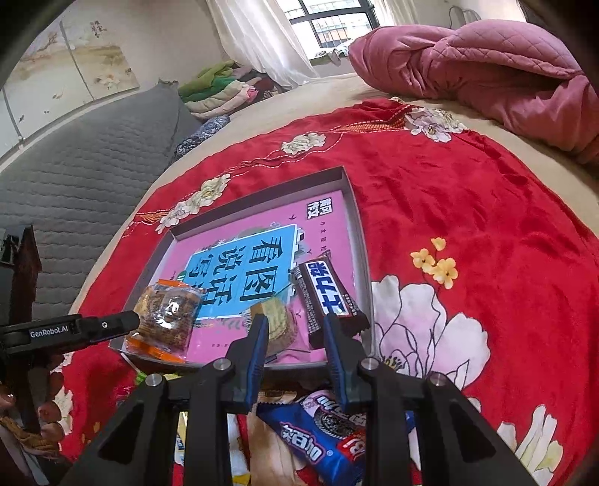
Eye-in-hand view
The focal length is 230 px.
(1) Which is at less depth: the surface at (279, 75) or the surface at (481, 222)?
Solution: The surface at (481, 222).
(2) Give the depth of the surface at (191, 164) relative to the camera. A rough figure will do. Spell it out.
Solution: Seven hundred thirty-six millimetres.
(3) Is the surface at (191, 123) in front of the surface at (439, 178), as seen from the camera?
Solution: No.
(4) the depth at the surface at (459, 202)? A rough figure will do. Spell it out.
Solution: One hundred eighty-eight millimetres.
